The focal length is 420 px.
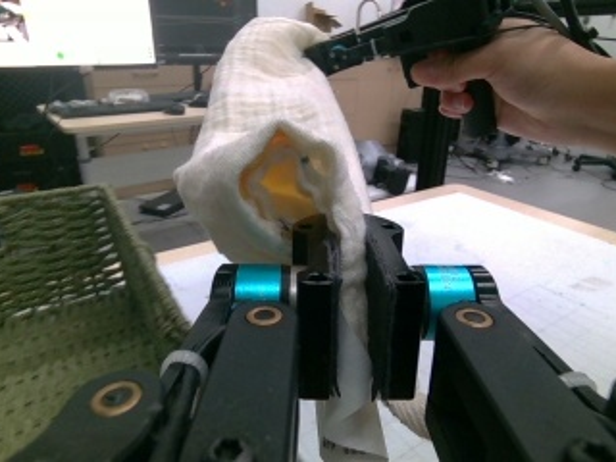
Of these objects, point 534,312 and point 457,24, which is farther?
point 534,312

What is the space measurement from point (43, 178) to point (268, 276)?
294.4 centimetres

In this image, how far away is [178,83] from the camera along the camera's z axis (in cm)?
248.0

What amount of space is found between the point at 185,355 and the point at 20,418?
30.5 cm

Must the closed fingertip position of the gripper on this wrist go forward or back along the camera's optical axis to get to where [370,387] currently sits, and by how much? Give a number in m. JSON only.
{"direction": "back", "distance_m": 0.022}

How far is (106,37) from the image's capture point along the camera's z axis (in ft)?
4.953

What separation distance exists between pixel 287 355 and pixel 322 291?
21 millimetres

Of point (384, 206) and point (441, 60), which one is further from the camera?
point (384, 206)

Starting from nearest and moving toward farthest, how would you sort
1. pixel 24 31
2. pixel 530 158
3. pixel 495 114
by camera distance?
1. pixel 495 114
2. pixel 24 31
3. pixel 530 158

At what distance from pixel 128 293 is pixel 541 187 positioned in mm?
3227

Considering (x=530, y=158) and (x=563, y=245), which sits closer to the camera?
(x=563, y=245)

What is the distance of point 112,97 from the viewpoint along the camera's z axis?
1.624 metres

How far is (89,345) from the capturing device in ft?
1.158

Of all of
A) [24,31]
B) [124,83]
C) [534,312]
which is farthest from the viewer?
[124,83]

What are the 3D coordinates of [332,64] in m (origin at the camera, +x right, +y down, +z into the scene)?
(0.018, -0.123, 0.307)

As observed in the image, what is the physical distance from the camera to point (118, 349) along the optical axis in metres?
0.349

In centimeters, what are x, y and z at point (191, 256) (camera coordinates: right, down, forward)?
(-14.6, 3.3, 52.3)

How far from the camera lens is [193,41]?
1722 mm

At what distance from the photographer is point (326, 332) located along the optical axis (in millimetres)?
82

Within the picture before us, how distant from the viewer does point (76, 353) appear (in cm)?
34.5

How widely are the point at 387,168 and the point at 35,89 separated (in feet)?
7.073

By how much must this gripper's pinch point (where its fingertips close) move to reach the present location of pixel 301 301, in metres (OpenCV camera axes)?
(-0.009, 0.006, -0.032)

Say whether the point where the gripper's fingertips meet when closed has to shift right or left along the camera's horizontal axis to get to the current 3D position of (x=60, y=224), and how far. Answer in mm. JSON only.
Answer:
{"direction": "left", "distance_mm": 234}

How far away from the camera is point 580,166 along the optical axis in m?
3.459

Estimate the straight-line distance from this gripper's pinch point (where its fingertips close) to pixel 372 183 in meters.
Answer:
2.733

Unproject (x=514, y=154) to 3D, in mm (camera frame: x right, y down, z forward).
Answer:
(1799, -662, 3643)
